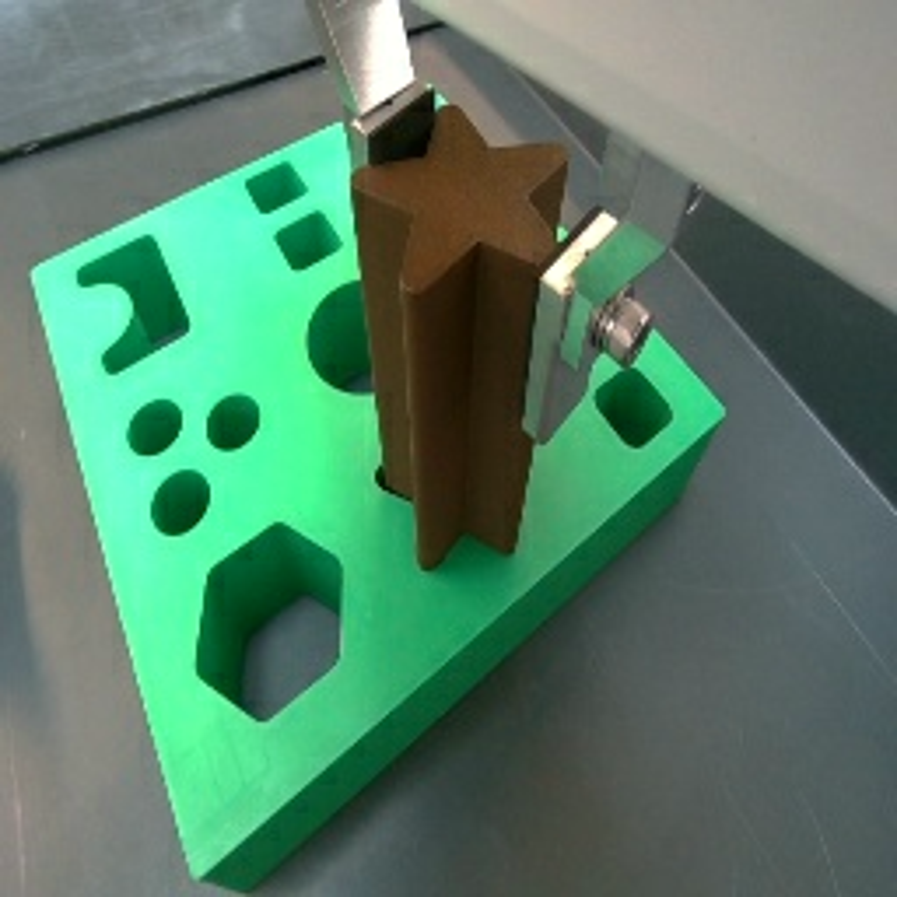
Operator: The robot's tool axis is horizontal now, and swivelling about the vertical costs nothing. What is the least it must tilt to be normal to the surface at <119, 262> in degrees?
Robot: 1
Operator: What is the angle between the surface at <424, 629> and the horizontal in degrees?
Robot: 1
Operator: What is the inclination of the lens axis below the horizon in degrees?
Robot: 55
